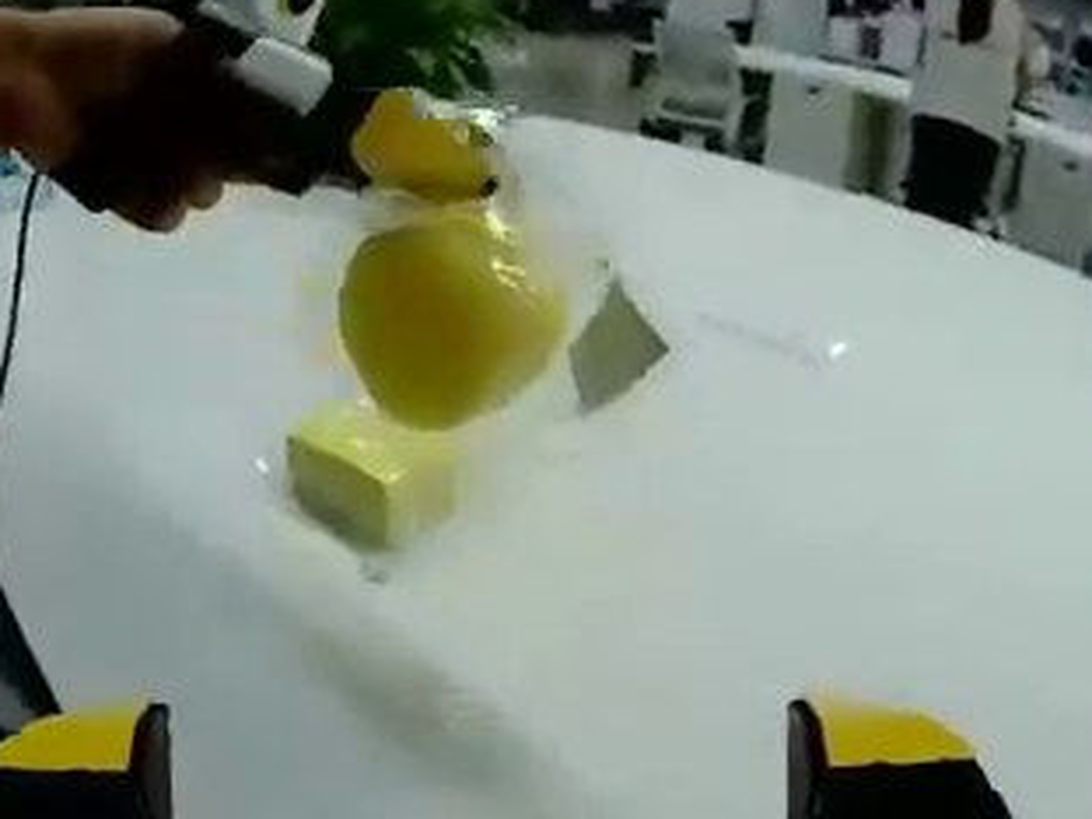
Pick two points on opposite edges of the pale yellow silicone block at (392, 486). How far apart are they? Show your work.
Real size ≈ 9.6 cm
Opposite edges: (290, 445), (449, 509)
Size in the image = √((449 − 290)² + (509 − 445)²) = 171 px
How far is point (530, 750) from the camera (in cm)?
28.0
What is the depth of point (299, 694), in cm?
30.3
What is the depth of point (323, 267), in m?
0.72
